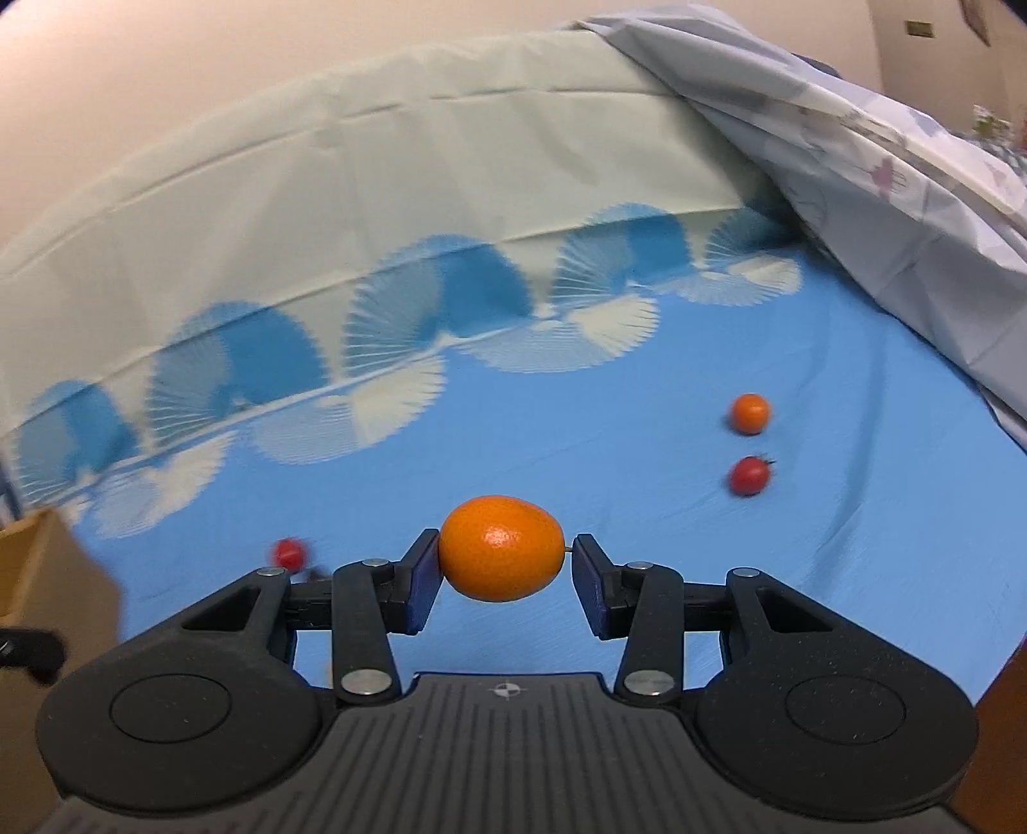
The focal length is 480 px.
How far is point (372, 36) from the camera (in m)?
0.550
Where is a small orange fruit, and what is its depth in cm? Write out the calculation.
Position in the image: (500, 548)
Edge pixels: (501, 496), (501, 601)
Span in the image = 601 - 496 = 105 px
Physical span: about 3.0 cm
Distance from the camera = focal length * physical span / span in the image = 480 * 3.0 / 105 = 13.7 cm
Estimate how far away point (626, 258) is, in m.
0.688
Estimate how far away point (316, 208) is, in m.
0.534
